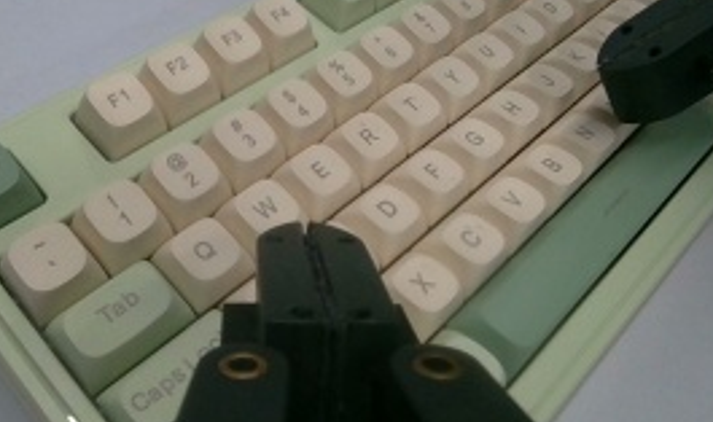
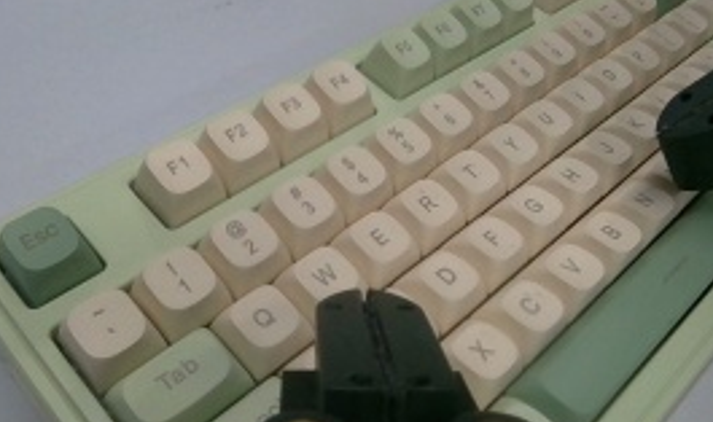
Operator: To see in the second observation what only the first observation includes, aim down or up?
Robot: Down
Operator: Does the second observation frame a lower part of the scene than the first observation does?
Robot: No
